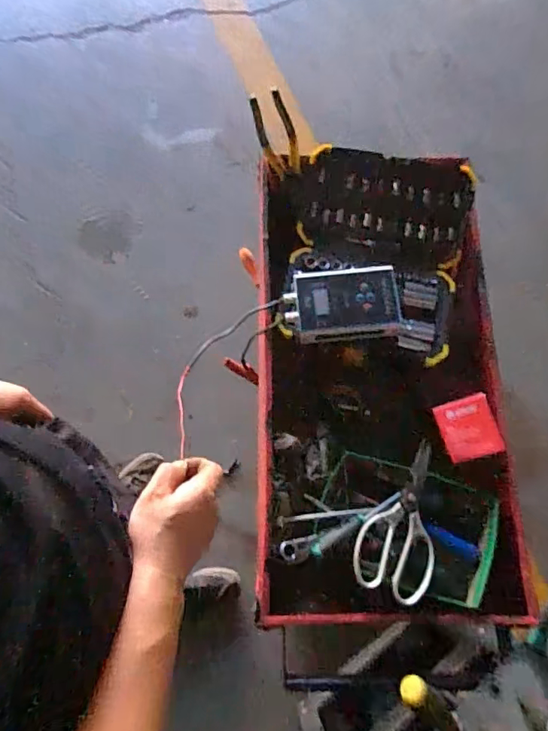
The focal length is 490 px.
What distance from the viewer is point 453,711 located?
580 mm

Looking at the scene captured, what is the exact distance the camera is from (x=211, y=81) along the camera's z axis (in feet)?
5.845

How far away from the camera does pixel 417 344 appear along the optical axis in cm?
70.7

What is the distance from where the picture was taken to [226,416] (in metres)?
1.423

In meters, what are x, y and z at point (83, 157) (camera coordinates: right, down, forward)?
(-0.675, -0.737, 1.723)

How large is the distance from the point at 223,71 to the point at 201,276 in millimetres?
808

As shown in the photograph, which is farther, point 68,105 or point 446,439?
point 68,105

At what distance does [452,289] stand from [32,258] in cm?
139.8

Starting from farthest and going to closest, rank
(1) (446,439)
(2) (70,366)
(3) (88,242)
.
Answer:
(3) (88,242)
(2) (70,366)
(1) (446,439)

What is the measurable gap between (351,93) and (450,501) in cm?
183.1

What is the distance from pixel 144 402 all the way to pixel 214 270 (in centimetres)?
50.3

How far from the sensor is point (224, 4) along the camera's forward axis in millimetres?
1928

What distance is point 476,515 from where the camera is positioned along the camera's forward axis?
634 mm

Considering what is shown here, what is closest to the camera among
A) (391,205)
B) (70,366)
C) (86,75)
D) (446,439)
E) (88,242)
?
(446,439)

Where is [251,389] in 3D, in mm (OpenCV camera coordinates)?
(-67, 69, 1423)

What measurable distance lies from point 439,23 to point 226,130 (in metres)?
0.943

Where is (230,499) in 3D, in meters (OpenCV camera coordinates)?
(-0.120, 0.372, 1.355)

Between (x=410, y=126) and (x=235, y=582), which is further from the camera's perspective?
(x=410, y=126)

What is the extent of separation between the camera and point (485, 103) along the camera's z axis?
1837 mm

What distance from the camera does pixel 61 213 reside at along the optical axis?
5.429 feet

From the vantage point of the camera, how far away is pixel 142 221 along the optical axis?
1.644 m

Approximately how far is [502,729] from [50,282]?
158.0 centimetres

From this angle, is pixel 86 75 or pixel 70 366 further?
pixel 86 75
